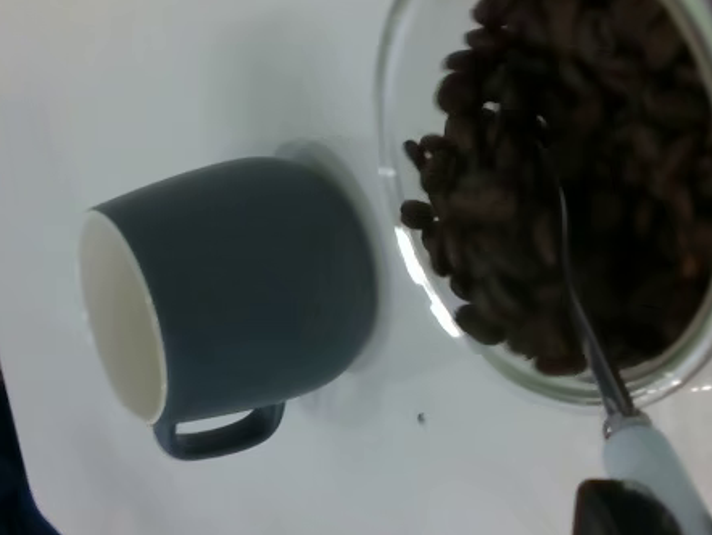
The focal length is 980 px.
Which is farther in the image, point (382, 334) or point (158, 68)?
point (158, 68)

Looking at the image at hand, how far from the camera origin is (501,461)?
31.5cm

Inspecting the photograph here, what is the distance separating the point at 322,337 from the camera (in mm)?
340

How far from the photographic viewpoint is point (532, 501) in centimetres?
30.8

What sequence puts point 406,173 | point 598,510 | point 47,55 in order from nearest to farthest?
point 598,510 < point 406,173 < point 47,55

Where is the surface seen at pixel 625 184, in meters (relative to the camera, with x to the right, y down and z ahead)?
(0.044, -0.014, 0.166)

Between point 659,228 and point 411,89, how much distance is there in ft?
0.184

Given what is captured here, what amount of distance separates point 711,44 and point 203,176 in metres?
0.228

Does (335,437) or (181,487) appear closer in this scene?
(335,437)

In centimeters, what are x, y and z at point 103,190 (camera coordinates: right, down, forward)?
(-14.5, -4.4, 55.7)

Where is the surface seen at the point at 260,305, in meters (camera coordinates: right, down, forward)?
(-0.031, 0.012, 0.320)

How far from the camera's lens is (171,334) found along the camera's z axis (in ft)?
1.007

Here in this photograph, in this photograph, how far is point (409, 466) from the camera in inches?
14.19

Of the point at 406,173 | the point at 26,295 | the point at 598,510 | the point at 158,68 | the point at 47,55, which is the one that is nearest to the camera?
the point at 598,510

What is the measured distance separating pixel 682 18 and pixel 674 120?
17 millimetres

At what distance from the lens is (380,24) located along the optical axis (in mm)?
306

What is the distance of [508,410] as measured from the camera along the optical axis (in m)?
0.305

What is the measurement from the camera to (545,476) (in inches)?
11.79

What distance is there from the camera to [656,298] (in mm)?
165

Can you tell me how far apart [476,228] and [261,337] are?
5.90 inches

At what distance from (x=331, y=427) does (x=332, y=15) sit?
16.9 cm

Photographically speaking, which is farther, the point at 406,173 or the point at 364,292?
the point at 364,292

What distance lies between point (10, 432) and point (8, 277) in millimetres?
1324
